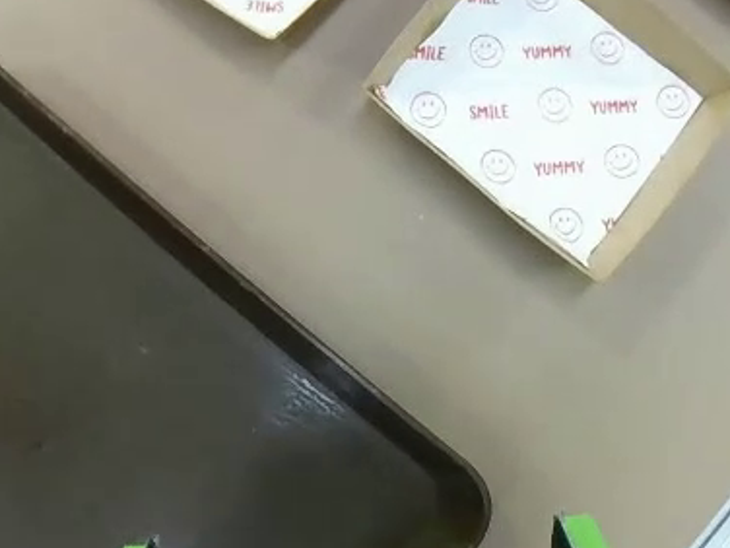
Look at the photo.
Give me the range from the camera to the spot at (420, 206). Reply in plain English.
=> Somewhere near 0.345 metres.
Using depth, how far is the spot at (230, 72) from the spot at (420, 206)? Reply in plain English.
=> About 0.122 metres, straight-line.
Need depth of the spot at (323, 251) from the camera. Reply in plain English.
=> The spot at (323, 251) sits about 0.347 metres away.
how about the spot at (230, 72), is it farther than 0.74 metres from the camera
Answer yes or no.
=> no
